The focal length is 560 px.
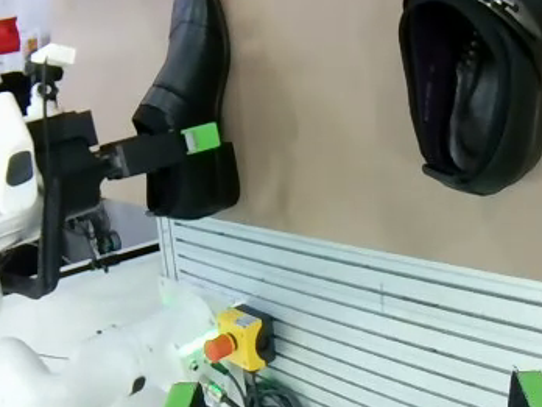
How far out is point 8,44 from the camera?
191.3 centimetres

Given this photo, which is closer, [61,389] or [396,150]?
[396,150]

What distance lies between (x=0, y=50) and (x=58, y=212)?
1.776 m

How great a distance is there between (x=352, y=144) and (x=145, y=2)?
0.377 m

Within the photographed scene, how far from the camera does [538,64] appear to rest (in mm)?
310

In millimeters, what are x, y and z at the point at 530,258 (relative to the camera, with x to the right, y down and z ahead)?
(193, 40, 389)

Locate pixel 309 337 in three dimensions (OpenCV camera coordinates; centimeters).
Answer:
(5.4, 19.6, 81.2)

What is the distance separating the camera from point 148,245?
4.373 feet

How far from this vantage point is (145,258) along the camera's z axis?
4.259 feet

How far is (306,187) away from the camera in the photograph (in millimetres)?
551

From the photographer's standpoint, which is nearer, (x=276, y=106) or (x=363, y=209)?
(x=363, y=209)

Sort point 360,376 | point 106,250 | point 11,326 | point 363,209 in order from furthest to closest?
point 106,250
point 11,326
point 360,376
point 363,209

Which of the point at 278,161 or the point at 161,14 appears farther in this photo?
the point at 161,14

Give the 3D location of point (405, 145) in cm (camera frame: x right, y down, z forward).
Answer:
(11.0, -4.8, 45.4)

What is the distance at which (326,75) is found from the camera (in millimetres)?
500

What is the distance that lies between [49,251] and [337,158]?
267mm

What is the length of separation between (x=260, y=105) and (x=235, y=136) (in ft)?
0.185

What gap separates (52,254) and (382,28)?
330mm

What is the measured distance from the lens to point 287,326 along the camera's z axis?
33.35 inches

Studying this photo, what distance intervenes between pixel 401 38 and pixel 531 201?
0.506 ft

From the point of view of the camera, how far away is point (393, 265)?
0.664 metres

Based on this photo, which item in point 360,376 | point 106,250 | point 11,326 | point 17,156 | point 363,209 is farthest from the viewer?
point 106,250

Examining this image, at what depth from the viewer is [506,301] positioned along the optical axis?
1.823 feet
